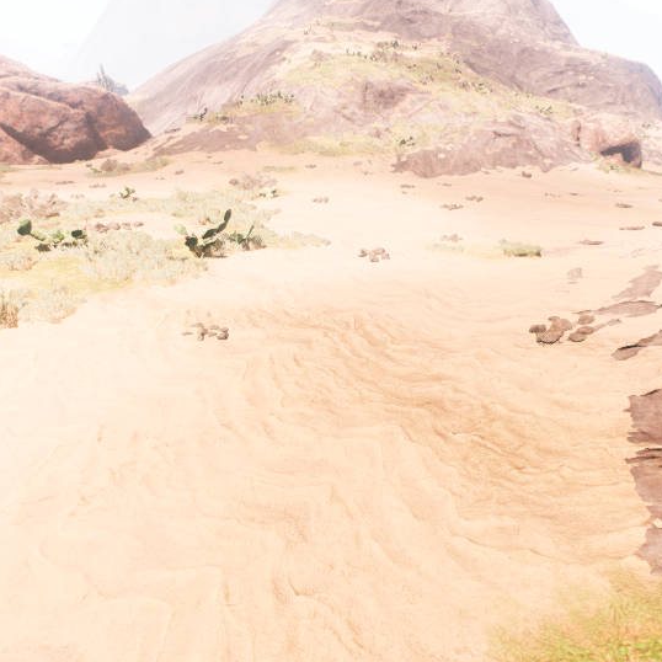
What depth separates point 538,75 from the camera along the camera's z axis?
4007cm

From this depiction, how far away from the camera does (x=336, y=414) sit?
2.81m

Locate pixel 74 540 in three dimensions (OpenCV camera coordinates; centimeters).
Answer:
(-122, 100, 184)

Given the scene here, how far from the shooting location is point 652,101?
40359 millimetres

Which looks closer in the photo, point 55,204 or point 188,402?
point 188,402

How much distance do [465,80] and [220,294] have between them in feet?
100

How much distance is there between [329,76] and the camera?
22.5 metres

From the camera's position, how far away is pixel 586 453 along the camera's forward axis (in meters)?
2.20

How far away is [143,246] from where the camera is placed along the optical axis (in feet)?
19.9

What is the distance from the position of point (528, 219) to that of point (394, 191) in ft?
16.0

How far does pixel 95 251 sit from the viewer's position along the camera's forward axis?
583 cm

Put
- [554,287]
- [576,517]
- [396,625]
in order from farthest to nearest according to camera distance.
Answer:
[554,287] → [576,517] → [396,625]

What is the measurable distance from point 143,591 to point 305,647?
2.45ft

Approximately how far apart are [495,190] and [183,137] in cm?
1418

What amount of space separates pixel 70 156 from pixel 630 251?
72.9 feet

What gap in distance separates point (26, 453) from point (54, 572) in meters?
0.95

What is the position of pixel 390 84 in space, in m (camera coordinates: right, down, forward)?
(3.42, -14.03, 23.15)

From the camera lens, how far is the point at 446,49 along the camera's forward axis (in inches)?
1521

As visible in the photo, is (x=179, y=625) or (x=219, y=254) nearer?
(x=179, y=625)

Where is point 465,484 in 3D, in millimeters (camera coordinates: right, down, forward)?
(757, 864, 2169)

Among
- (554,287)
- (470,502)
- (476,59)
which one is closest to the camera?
(470,502)

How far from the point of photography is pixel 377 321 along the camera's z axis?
13.8 ft

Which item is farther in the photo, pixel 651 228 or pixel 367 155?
pixel 367 155
